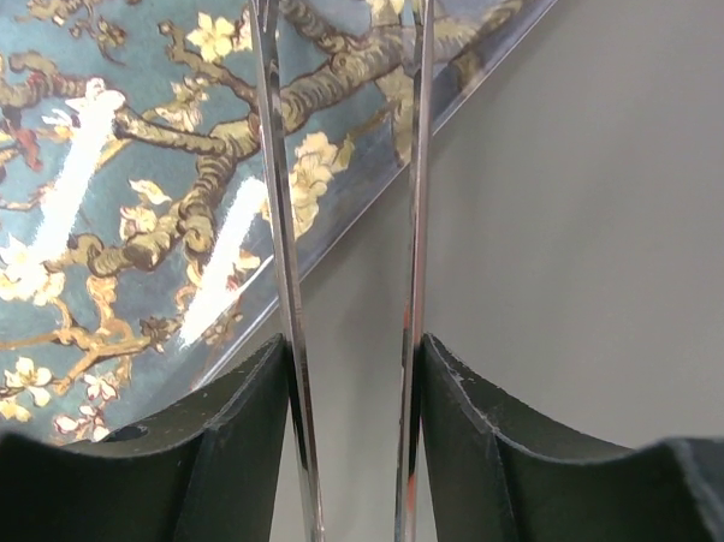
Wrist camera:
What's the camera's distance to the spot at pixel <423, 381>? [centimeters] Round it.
13 centimeters

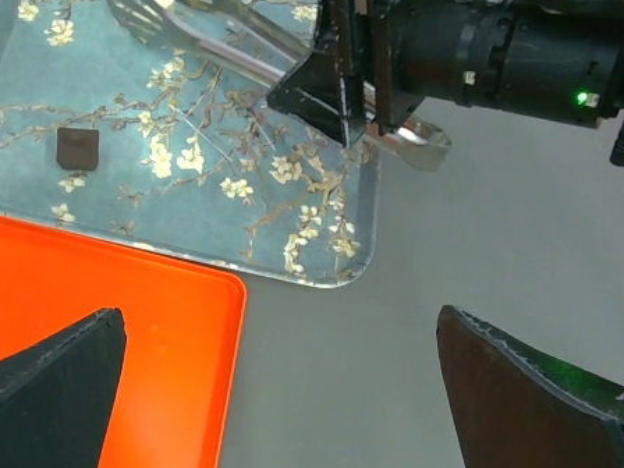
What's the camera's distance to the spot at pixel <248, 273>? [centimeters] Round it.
39 centimeters

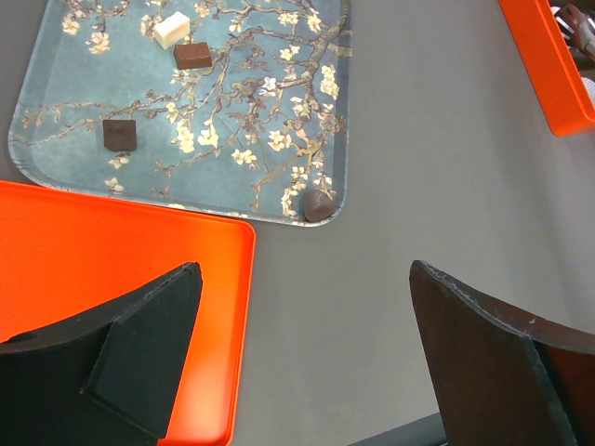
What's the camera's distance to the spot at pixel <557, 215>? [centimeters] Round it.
50 centimeters

